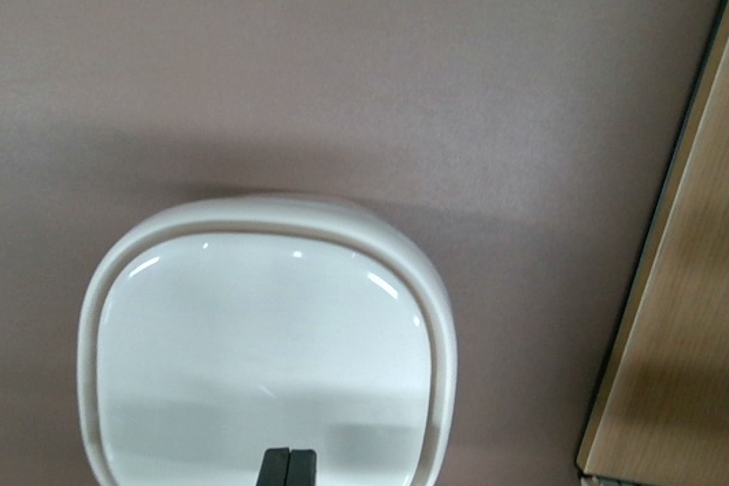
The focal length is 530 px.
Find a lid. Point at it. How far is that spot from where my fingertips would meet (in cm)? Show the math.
Where the fingertips would meet: at (294, 467), depth ≈ 15.5 cm
Lid: at (250, 325), depth ≈ 17.6 cm
Ahead = object depth - fingertip depth = 17.6 - 15.5 = 2.1 cm
Right of the fingertips ≈ -1.6 cm
Down from the fingertips ≈ -4.0 cm
Distance = √(ahead² + right² + down²) = √(2.1² + (-1.6)² + (-4.0)²) = 4.8 cm
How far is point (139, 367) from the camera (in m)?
0.181
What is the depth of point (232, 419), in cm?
18.4
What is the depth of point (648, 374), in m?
0.294
